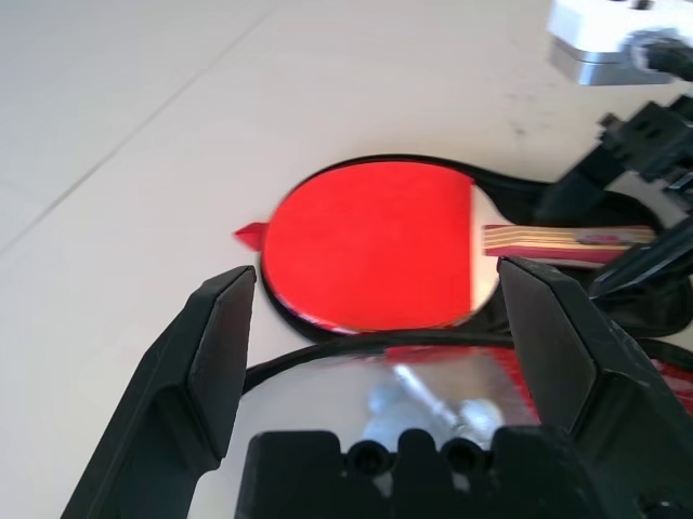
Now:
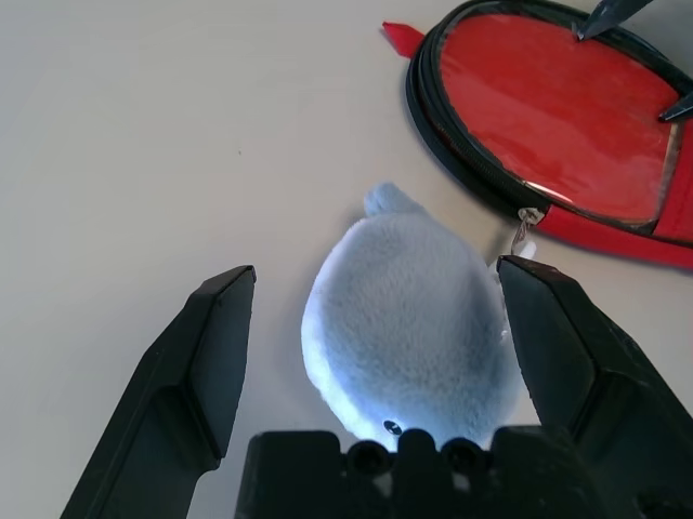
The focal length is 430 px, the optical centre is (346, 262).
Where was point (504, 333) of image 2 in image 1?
hidden
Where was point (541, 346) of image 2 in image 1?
on the gripper
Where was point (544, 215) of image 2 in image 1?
hidden
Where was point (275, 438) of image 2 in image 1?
on the gripper
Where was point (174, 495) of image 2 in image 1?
on the gripper
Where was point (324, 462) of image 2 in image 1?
on the gripper
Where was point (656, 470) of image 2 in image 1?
on the gripper
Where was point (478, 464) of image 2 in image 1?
on the gripper
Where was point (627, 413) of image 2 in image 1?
on the gripper
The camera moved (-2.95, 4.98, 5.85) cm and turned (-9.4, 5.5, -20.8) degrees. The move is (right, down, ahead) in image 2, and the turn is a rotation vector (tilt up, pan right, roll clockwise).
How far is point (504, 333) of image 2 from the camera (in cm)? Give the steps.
In image 1: hidden, so can't triangulate
Estimated depth ≈ 13.4 cm
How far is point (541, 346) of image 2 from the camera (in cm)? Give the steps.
In image 1: it moves with the camera, so can't triangulate
Estimated depth ≈ 9.7 cm
